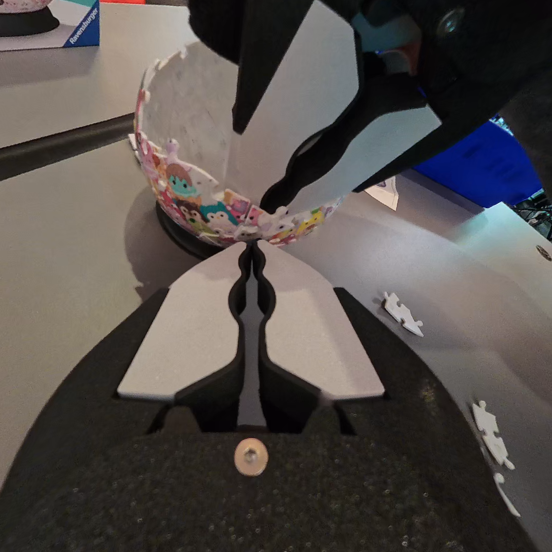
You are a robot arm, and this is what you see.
The distance between the lens and the surface at <466, 168> is 446mm.
The distance between the lens and the surface at <384, 164> is 112mm.
In this image, the depth of the surface at <543, 376> is roughly 325mm.
The distance from the camera to the surface at <543, 137> is 168mm.
The straight-line distance between the surface at <384, 164> and the surface at <543, 137> is 128mm.
The image puts the surface at <319, 2> at a depth of 64mm.
The distance from the camera to the surface at <416, 207> comes out to 392mm.
